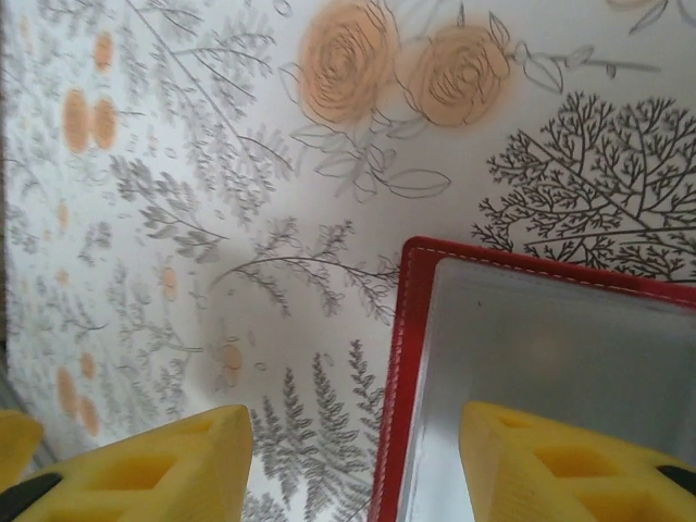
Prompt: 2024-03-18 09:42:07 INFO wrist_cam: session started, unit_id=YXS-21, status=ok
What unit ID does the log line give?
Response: The unit ID in the log line is YXS-21.

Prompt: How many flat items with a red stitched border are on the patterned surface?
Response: Just one

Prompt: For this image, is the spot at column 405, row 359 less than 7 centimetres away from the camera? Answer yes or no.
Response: No

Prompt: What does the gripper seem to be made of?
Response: Yellow plastic

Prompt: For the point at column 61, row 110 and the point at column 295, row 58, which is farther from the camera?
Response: The more distant is the point at column 61, row 110.

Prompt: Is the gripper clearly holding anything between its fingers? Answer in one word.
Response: No

